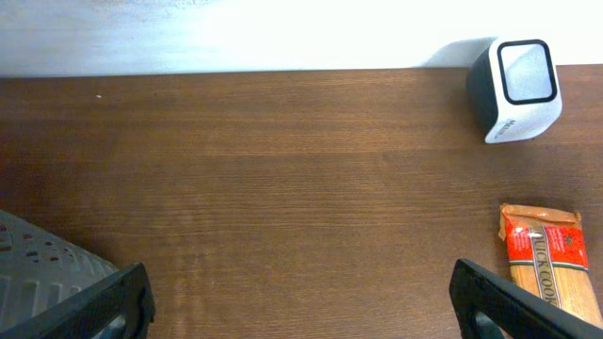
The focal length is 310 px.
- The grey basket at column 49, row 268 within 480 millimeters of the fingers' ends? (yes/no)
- Yes
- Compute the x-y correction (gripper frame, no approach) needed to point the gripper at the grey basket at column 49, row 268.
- 182 millimeters left and 87 millimeters down
